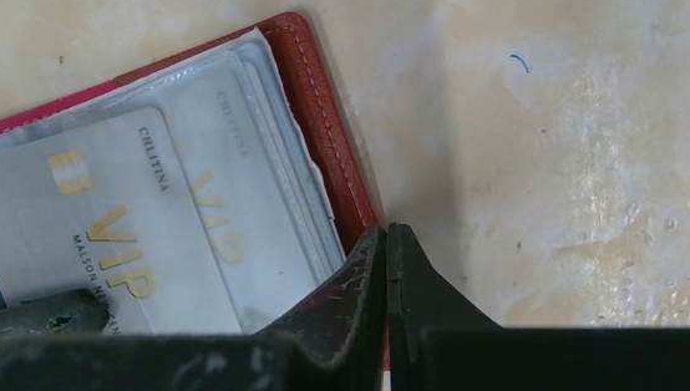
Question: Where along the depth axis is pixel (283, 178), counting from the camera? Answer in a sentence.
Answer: I'd estimate 15.0cm.

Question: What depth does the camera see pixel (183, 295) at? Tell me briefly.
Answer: Depth: 16.2cm.

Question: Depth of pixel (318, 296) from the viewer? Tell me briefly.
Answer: 9.6cm from the camera.

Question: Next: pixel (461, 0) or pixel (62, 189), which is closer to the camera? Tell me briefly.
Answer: Pixel (461, 0), it seems.

